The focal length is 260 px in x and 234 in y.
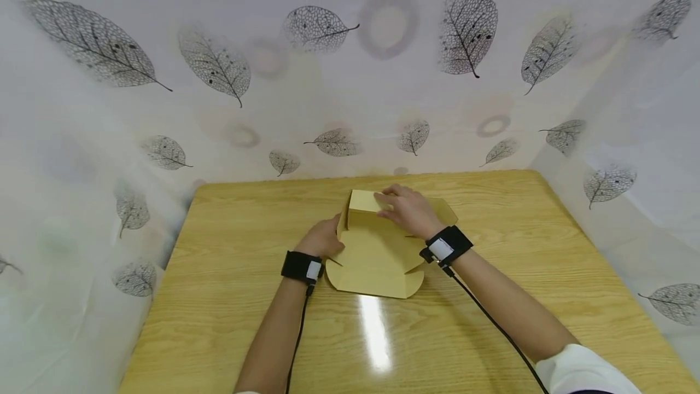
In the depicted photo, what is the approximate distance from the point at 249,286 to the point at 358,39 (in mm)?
559

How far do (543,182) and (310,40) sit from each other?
0.719m

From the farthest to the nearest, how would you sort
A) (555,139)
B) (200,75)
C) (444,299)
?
(555,139)
(444,299)
(200,75)

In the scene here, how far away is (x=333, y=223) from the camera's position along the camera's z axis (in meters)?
0.544

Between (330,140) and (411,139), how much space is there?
19.6 cm

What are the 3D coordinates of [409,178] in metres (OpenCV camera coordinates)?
(0.169, -0.060, 0.749)

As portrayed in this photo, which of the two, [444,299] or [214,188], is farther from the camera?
[214,188]

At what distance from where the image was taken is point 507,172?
2.482ft

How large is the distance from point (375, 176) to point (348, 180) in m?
0.080

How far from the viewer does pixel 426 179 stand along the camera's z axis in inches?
29.42

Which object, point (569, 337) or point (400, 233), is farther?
point (400, 233)

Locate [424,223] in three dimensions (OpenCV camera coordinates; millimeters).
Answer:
(132, 52, 464)

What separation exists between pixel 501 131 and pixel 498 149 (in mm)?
71

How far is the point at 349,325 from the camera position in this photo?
0.505 m

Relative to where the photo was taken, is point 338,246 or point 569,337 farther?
point 338,246

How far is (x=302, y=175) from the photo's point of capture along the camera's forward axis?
0.738 metres

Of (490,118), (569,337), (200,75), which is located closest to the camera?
(569,337)

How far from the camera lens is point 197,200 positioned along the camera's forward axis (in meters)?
0.686

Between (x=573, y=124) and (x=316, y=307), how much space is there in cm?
75.3

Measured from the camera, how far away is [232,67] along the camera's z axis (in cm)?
43.6

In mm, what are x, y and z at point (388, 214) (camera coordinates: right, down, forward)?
(78, 40, 541)

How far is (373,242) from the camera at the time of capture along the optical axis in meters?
0.608

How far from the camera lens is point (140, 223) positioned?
521mm
